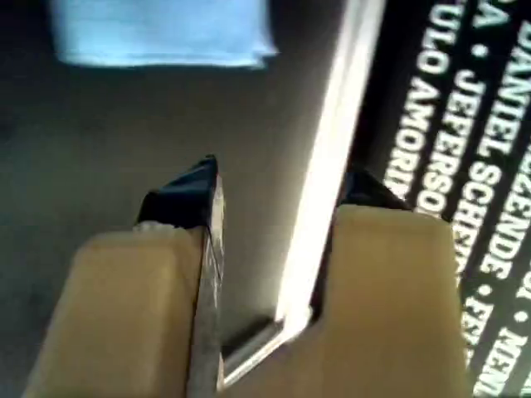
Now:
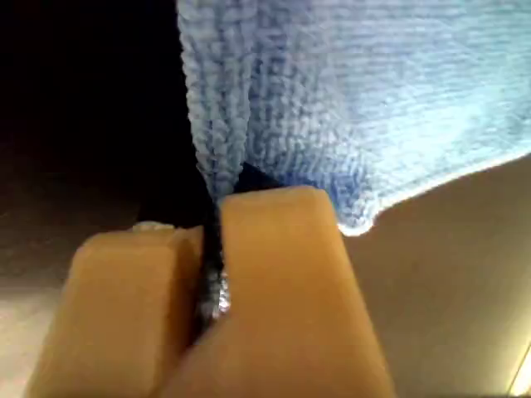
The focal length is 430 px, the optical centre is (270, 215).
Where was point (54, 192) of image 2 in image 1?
out of view
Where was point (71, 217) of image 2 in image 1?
out of view
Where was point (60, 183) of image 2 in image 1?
out of view
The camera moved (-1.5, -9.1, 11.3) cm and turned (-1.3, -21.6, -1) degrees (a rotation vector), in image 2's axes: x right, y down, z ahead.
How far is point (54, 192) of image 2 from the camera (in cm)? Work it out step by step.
In image 1: out of view, so can't triangulate
Estimated depth: about 14.6 cm
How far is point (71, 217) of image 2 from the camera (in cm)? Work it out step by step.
In image 1: out of view, so can't triangulate
Estimated depth: about 15.3 cm
